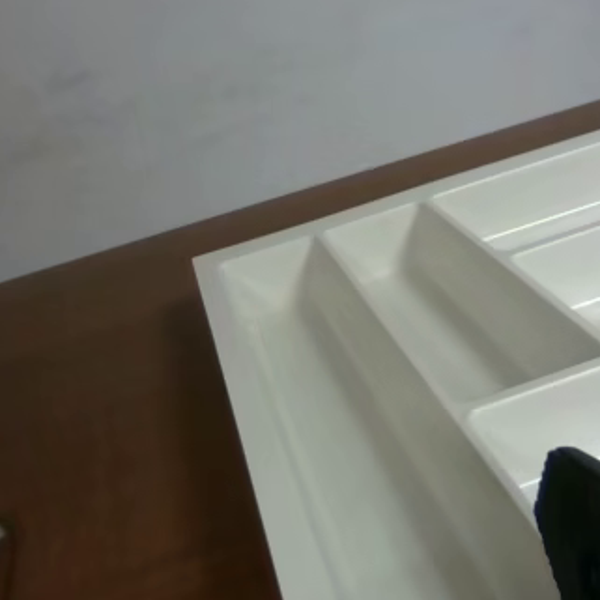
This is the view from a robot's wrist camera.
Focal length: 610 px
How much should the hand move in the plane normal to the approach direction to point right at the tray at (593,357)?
Right 6.3 in; down 3.6 in.
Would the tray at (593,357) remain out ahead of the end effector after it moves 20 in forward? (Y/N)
N.
